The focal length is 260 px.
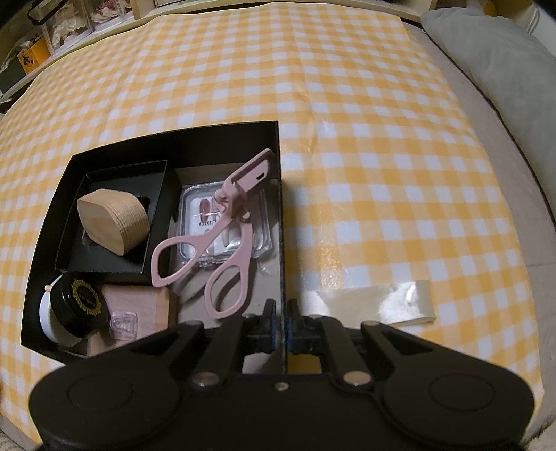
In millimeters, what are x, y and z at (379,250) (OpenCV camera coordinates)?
(79, 8, 204)

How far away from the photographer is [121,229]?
5.60 inches

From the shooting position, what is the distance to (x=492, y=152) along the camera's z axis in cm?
26.3

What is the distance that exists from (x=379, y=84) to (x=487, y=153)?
0.18 meters

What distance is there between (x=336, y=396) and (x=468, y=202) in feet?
0.88

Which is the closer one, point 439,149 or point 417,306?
point 417,306

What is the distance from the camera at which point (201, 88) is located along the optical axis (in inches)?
11.16

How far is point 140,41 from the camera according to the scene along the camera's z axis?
0.33 m

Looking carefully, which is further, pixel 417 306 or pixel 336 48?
pixel 336 48

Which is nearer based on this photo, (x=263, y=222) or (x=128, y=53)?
(x=263, y=222)

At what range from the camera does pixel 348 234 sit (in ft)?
0.69

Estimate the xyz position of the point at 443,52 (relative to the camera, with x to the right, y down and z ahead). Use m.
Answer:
(0.335, -0.397, 0.356)

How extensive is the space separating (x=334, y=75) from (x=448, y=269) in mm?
275

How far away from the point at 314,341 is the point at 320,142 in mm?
208

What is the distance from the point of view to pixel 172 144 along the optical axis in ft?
0.61

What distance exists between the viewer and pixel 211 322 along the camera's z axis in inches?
7.11

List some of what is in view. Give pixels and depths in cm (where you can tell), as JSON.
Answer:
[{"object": "black jar", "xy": [81, 301], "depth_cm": 13.8}, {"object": "clear nail case", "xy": [195, 211]}, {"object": "black box", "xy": [173, 146], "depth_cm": 18.8}, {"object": "pink eyelash curler", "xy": [245, 243], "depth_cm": 18.8}, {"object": "wooden block", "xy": [113, 222], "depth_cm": 14.0}, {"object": "grey cushion", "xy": [497, 66]}]

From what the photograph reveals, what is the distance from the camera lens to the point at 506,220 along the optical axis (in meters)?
0.22
